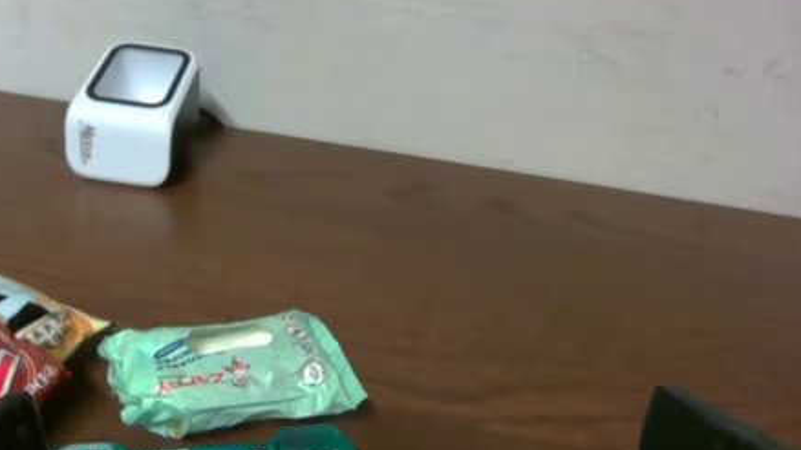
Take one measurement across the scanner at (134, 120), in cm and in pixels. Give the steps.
Actual size: about 13.3 cm
Edges: (95, 179), (182, 50)
Size in pixels = sqrt((182 - 95)^2 + (179 - 50)^2) = 156 px
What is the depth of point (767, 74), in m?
0.512
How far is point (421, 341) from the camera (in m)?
0.362
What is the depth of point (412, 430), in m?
0.303
